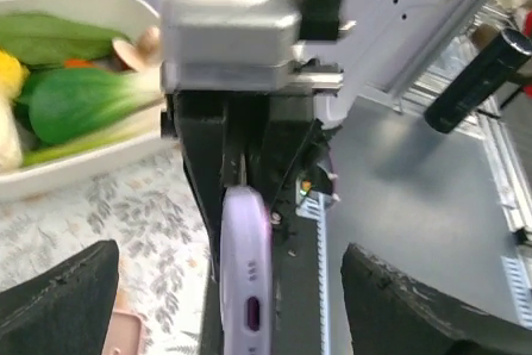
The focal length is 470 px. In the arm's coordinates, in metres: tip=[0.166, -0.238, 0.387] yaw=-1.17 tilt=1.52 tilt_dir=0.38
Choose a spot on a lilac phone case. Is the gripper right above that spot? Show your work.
Lilac phone case: at (245, 231)
Where the gripper would land: (225, 253)
Offset right in the picture ≈ 0.005 m
Offset up in the picture ≈ 0.007 m
Picture right, in the arm's axes = (cos(yaw), sin(yaw)) = (cos(-1.17), sin(-1.17)) = (0.390, -0.921)
Picture up, in the arm's axes = (-sin(yaw), cos(yaw)) = (0.921, 0.390)
Move = offset right × picture right + offset up × picture up = 0.005 × (0.390, -0.921) + 0.007 × (0.921, 0.390) = (0.008, -0.002) m
Goal = tip + move = (0.166, -0.238) + (0.008, -0.002) = (0.174, -0.240) m
Distance to move = √(0.008² + (-0.002)²) = 0.008 m
Lined up (within 0.02 m)? 0.008 < 0.02, so yes
